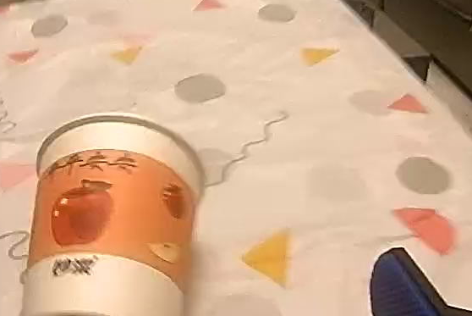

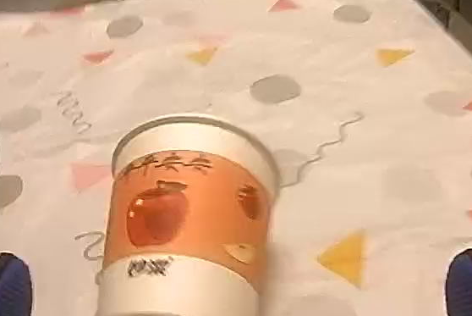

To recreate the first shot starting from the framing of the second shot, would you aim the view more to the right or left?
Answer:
Right.
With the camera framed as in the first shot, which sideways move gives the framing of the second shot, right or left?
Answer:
Left.
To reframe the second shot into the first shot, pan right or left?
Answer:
Right.
